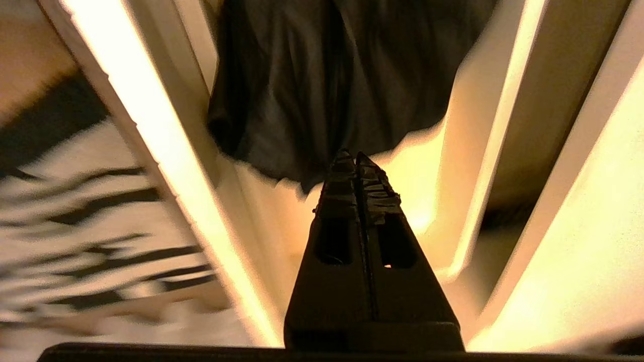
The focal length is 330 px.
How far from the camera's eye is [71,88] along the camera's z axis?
1.691 ft

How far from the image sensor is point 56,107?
1.724 feet
